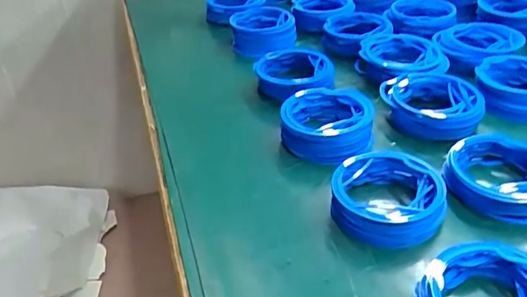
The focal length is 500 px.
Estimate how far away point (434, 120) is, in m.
0.539
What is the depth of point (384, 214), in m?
0.423
